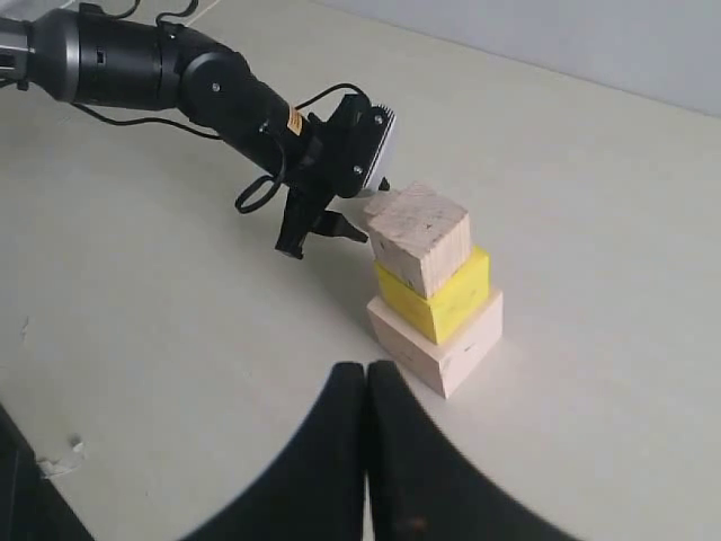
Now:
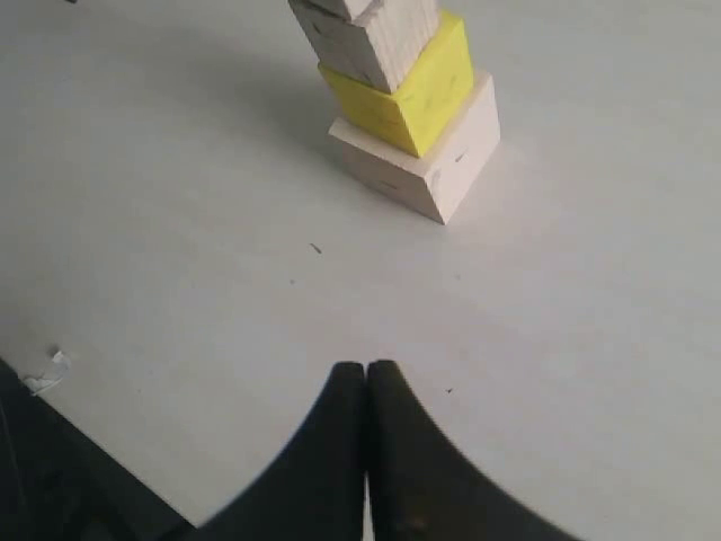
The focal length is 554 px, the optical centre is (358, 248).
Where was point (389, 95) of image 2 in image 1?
[425, 300]
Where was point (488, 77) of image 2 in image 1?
[499, 293]
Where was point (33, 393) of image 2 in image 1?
[44, 476]
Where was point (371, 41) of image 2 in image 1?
[421, 267]
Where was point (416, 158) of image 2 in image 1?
[434, 344]
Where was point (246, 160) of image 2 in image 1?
[285, 304]
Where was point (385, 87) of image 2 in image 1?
[423, 295]
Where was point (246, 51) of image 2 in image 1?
hidden
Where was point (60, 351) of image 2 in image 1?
[81, 442]
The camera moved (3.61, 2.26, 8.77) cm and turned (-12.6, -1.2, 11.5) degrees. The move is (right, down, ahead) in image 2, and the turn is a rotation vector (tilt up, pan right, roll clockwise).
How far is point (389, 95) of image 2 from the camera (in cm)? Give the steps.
In image 1: (425, 300)
Lens distortion: small
With the camera's turn undone = (425, 300) rotated by (12.6, 1.2, -11.5) degrees = (434, 163)
Parallax in y = 163 − 95 = 68 px
Pixels from centre = 163 − 248 = -85 px
Depth = (focal length × move down − pixels from centre × move ahead) ÷ parallax = (554 × 2.26 − (-85) × 8.77) ÷ 68 = (1252.04 − (-745.45)) ÷ 68 = 1997.49 ÷ 68 = 29.4 cm
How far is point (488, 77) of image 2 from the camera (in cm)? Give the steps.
In image 1: (499, 293)
Lens distortion: small
With the camera's turn undone = (499, 293) rotated by (12.6, 1.2, -11.5) degrees = (507, 140)
Parallax in y = 140 − 77 = 63 px
Pixels from centre = 140 − 248 = -108 px
Depth = (focal length × move down − pixels from centre × move ahead) ÷ parallax = (554 × 2.26 − (-108) × 8.77) ÷ 63 = (1252.04 − (-947.16)) ÷ 63 = 2199.2 ÷ 63 = 34.9 cm
